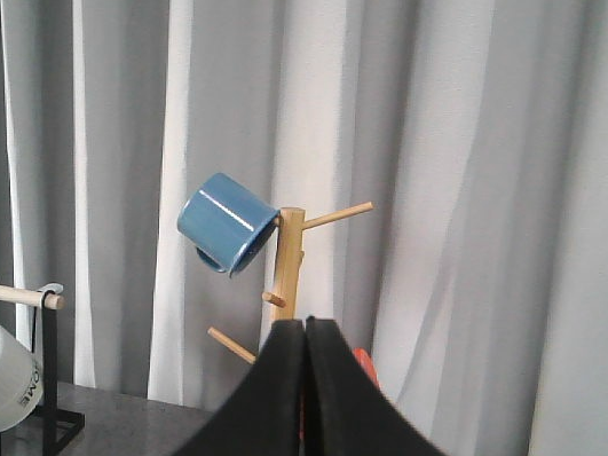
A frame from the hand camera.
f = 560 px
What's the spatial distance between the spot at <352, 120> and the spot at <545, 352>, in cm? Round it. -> 32 centimetres
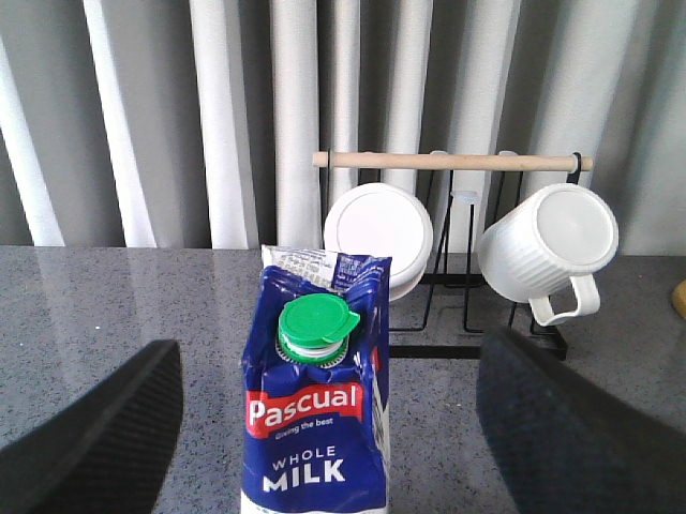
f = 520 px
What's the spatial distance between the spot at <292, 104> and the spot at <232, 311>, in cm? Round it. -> 23 centimetres
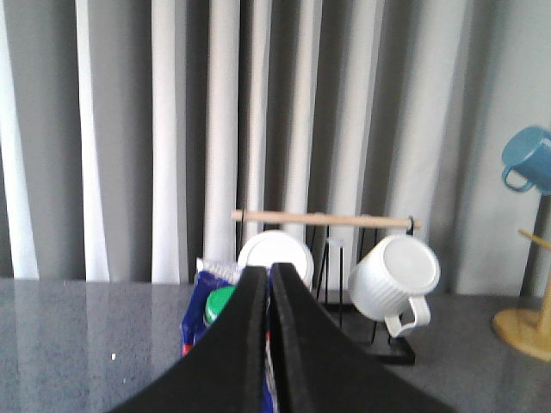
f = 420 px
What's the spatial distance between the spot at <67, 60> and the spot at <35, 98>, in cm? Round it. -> 7 centimetres
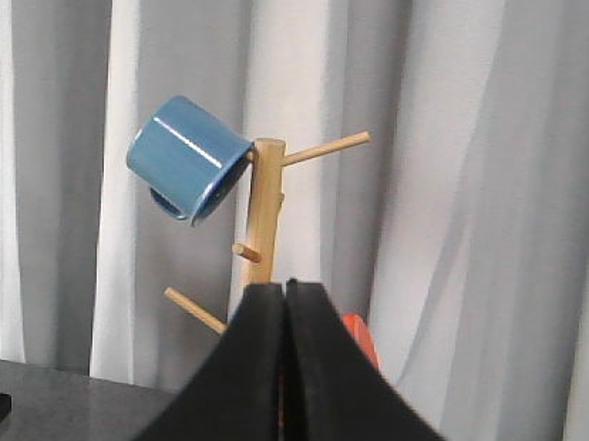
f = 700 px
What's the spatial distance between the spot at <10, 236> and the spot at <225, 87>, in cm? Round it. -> 26 centimetres
